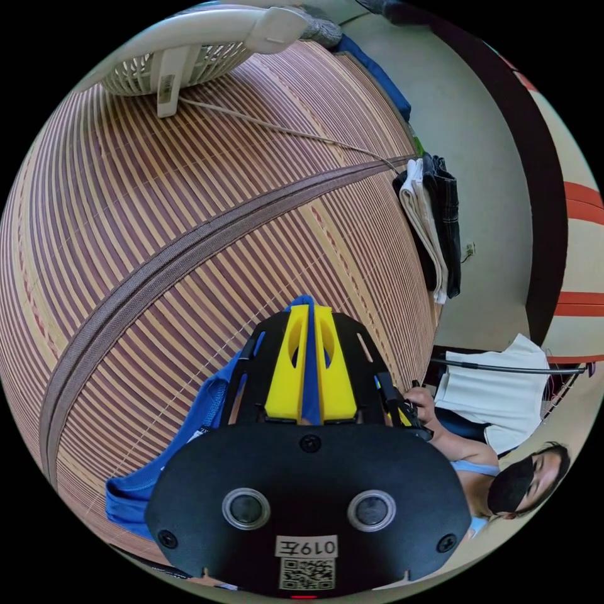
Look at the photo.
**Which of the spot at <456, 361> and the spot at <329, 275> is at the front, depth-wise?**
the spot at <329, 275>

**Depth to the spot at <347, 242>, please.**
37.8 centimetres

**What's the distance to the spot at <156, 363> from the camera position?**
17.0 centimetres

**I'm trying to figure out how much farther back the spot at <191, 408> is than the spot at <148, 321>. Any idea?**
2.6 centimetres

